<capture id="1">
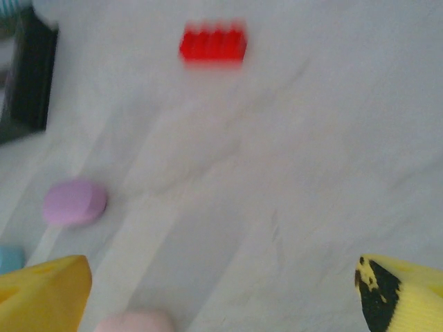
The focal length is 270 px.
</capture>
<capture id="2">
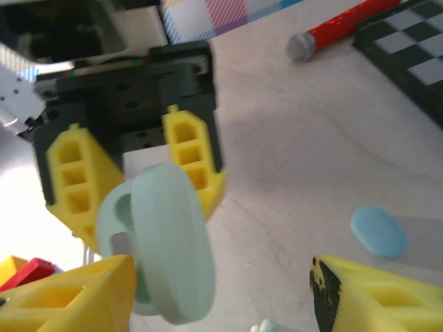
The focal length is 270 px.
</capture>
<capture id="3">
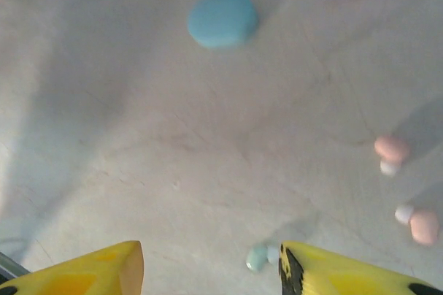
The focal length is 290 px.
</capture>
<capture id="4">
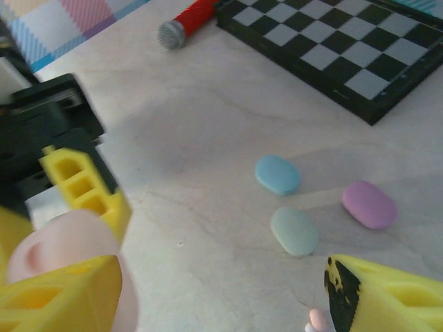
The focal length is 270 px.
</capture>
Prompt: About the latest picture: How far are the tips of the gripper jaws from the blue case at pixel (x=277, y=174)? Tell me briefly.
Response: Approximately 0.262 meters.

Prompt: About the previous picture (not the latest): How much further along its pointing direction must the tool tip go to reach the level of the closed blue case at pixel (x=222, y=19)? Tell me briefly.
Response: Approx. 0.192 meters.

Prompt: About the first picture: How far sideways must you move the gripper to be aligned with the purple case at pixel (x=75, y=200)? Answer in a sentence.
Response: I'd say 0.131 meters left.

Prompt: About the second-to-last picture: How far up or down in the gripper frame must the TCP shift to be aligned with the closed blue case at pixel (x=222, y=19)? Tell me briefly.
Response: Just 0.063 meters up.

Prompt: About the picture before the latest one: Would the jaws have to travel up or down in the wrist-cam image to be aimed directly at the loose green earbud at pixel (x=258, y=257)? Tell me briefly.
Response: Down, in its own frame.

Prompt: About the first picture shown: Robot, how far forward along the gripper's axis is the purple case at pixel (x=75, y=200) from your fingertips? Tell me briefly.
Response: Close to 0.136 meters.

